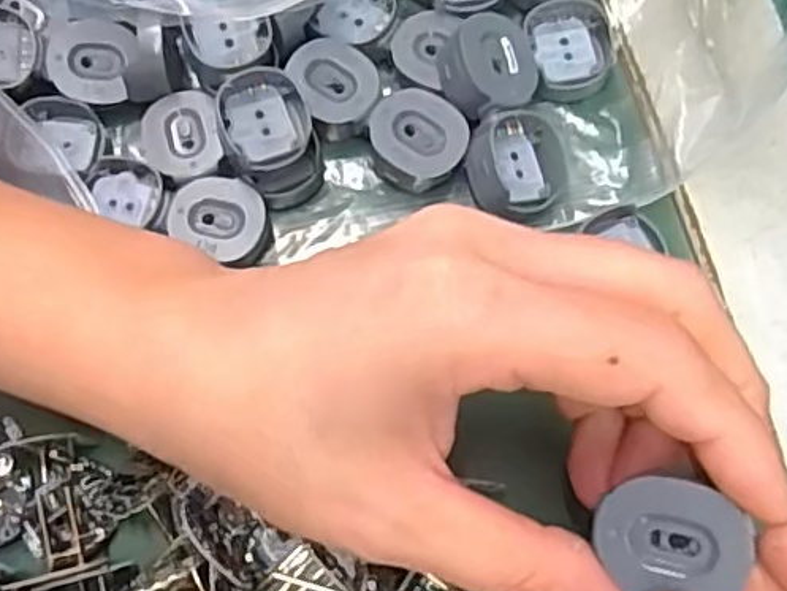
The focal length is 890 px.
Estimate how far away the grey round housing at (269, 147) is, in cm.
25.2
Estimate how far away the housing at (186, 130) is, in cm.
25.9
